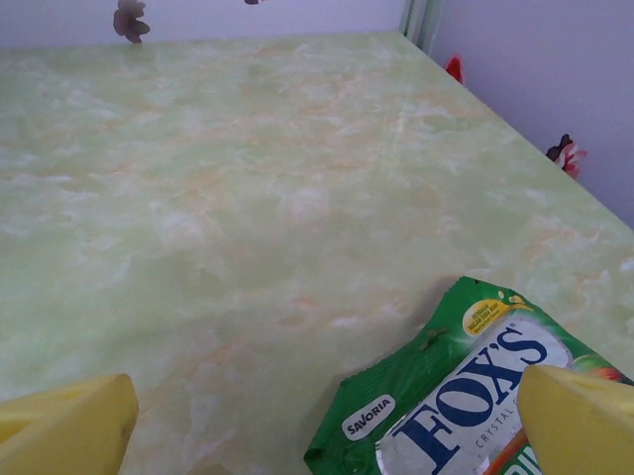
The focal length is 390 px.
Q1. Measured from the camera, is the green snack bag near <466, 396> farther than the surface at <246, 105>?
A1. No

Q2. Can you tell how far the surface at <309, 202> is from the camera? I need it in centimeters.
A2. Approximately 25 centimeters

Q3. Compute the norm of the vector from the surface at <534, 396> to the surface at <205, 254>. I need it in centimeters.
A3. Approximately 17 centimeters

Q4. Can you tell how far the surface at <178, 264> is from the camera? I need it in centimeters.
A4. Approximately 20 centimeters

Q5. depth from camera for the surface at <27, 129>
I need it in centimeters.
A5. Approximately 28 centimeters

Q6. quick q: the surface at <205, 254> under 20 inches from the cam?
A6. Yes

